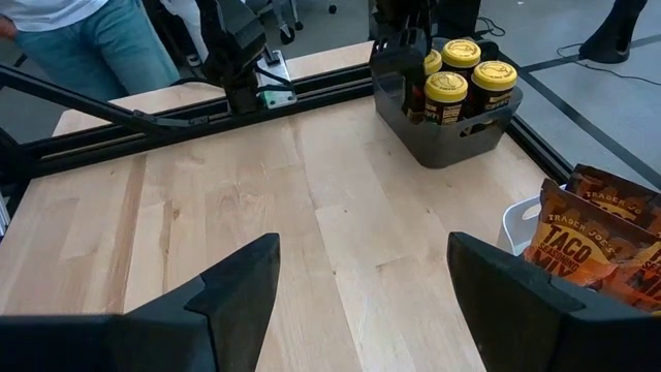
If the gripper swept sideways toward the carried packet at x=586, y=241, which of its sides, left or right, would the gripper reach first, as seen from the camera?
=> left
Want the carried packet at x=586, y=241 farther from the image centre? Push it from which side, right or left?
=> left
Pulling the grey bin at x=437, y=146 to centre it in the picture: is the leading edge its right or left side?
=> left
